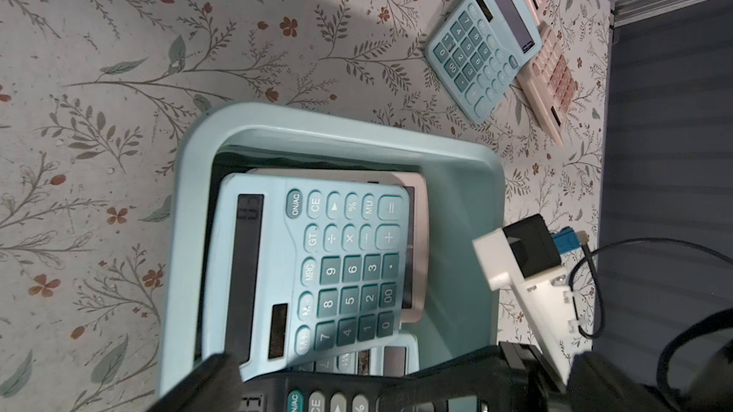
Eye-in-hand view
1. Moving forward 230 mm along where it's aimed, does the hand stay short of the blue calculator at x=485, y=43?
yes
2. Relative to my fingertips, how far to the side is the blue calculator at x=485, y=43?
right 10.6 cm
